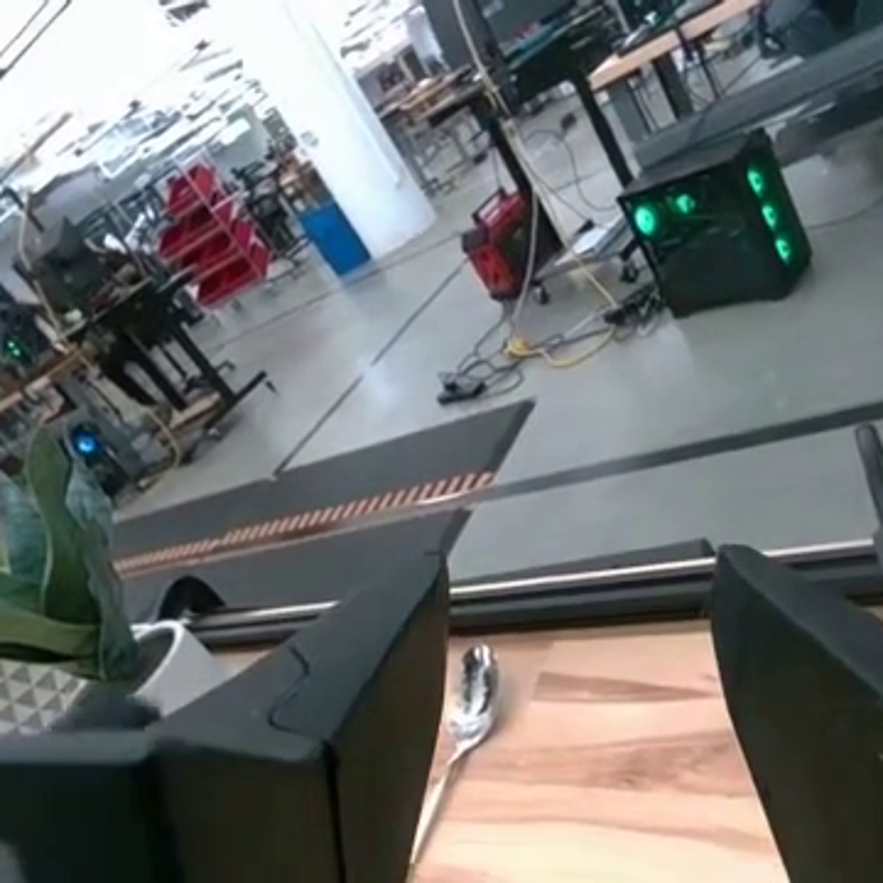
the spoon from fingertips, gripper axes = 2.9 cm left, 22.5 cm down, 25.2 cm forward.
